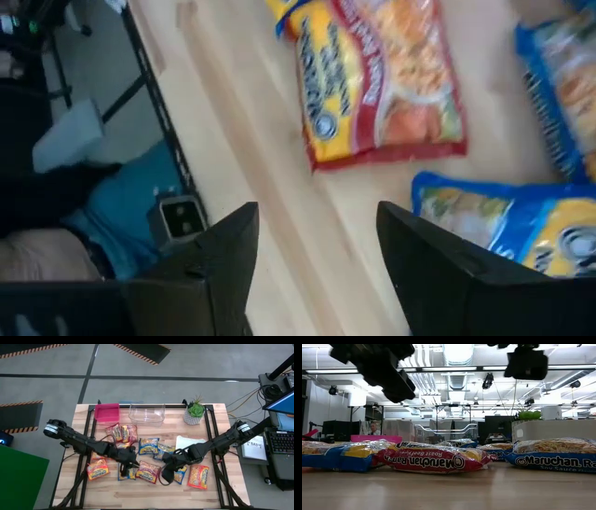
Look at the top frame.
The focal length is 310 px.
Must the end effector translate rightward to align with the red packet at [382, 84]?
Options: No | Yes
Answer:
Yes
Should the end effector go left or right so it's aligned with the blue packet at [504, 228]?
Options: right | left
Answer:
right
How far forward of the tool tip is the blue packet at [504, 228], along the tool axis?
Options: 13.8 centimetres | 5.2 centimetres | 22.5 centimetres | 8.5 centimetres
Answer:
5.2 centimetres
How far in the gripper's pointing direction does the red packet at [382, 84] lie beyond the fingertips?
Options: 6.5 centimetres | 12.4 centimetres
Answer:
12.4 centimetres
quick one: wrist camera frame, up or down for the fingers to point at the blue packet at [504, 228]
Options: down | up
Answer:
down
